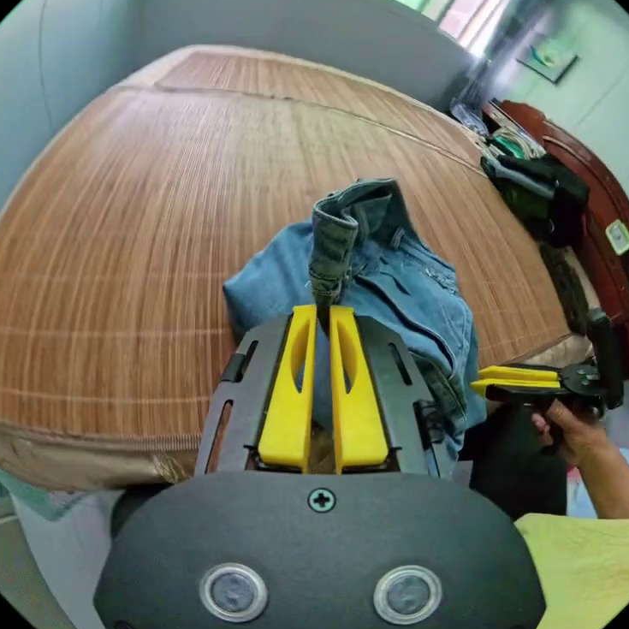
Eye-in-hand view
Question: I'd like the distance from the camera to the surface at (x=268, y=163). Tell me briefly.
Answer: The range from the camera to the surface at (x=268, y=163) is 14 in.

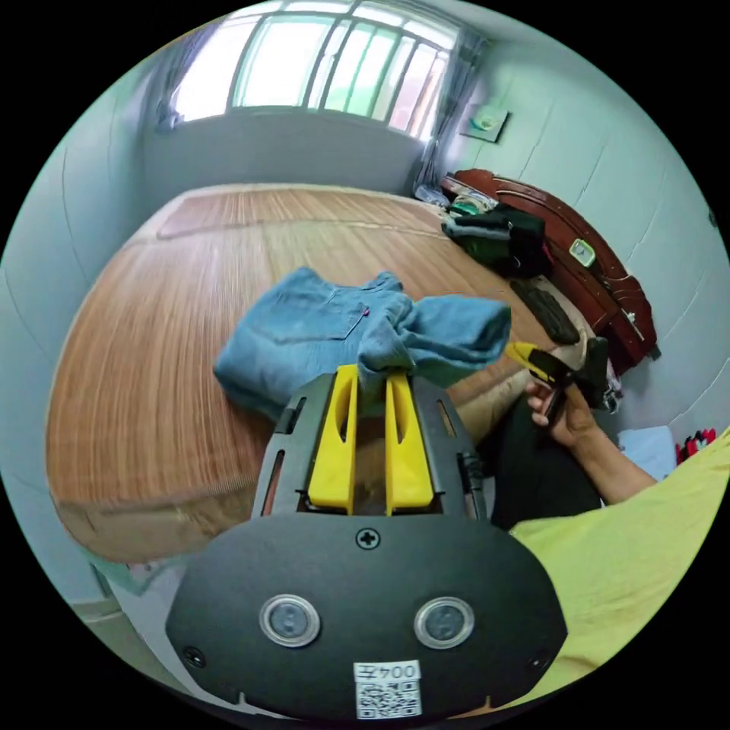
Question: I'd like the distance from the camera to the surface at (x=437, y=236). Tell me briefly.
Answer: The range from the camera to the surface at (x=437, y=236) is 36 in.

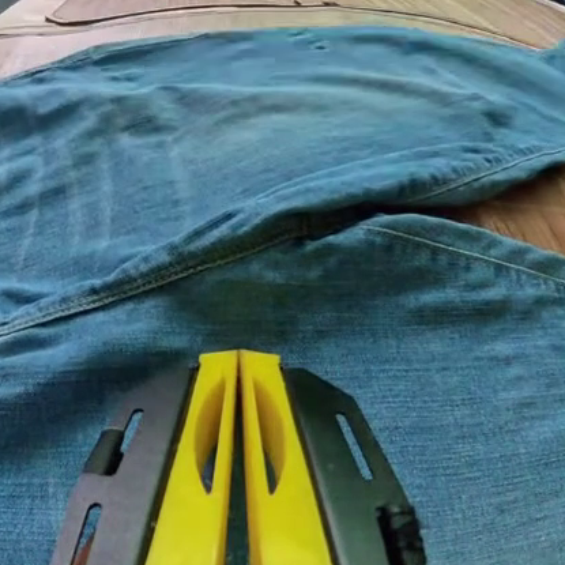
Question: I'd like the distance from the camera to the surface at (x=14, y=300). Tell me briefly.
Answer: The range from the camera to the surface at (x=14, y=300) is 6 in.

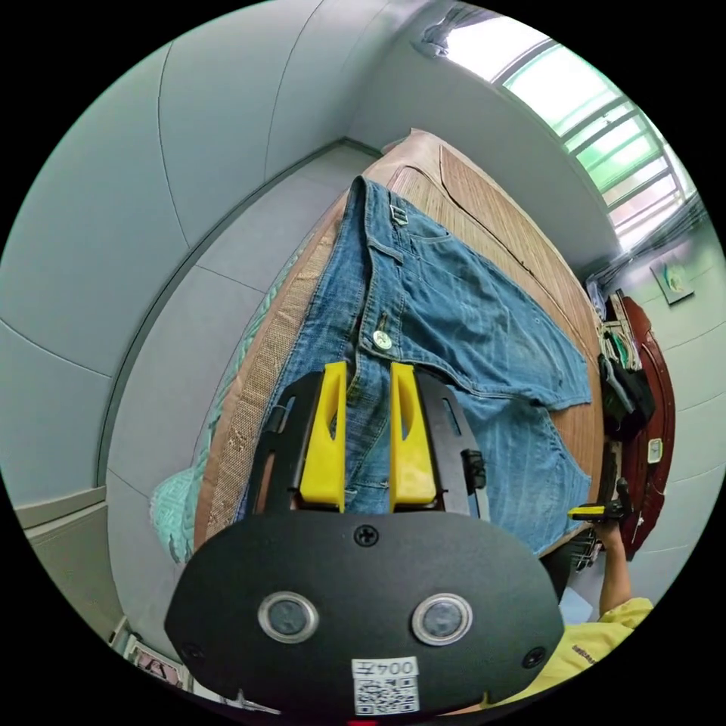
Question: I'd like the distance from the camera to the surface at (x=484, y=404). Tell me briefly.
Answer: The range from the camera to the surface at (x=484, y=404) is 10 in.

